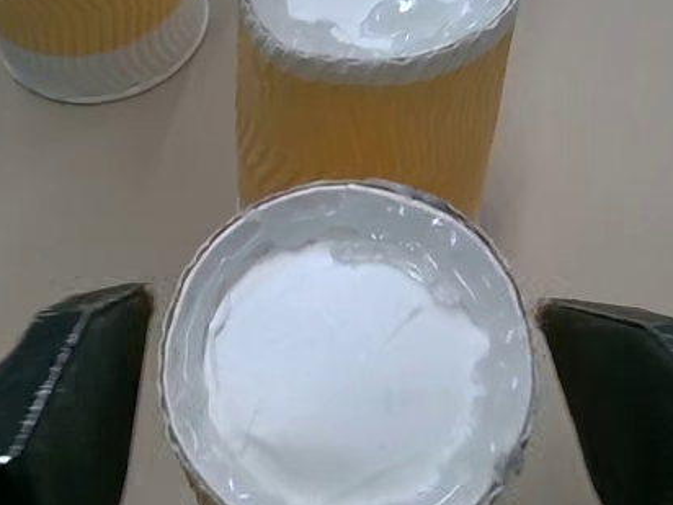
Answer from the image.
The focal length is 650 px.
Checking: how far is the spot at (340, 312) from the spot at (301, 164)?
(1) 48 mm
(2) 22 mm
(1)

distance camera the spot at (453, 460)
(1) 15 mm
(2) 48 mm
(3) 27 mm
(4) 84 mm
(4)

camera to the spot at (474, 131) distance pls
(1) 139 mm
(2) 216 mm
(1)

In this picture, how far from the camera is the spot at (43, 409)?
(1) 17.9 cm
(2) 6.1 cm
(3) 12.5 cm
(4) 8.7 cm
(2)

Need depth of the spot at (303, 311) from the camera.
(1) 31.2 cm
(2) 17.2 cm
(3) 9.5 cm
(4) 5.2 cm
(3)

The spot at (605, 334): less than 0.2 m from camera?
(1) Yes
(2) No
(1)

